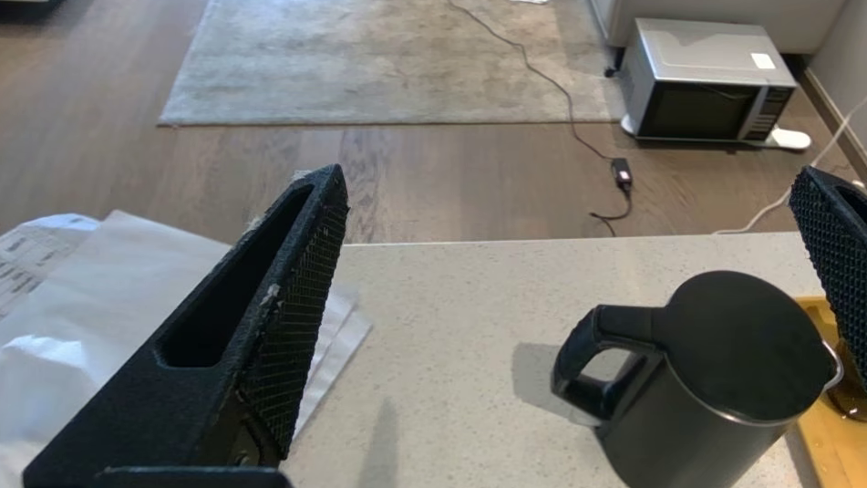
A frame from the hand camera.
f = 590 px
[INFO] the kettle seen at <710, 386> distance to camera (inches): 15.4
[INFO] object width the kettle seen at <710, 386> (inches): 5.6
